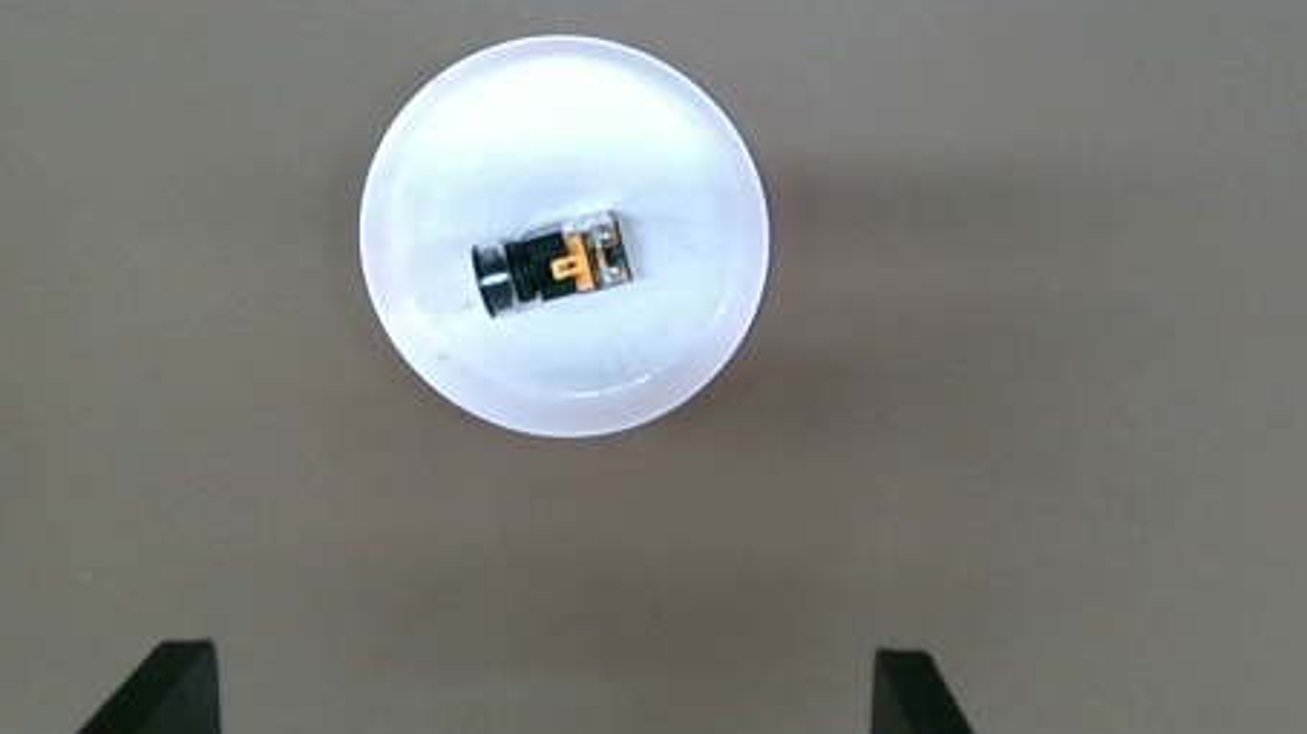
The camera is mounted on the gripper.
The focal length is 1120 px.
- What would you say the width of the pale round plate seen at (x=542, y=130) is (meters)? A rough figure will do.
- I'd estimate 0.18 meters.
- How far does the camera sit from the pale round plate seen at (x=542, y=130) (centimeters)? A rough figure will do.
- 51 centimeters, roughly.
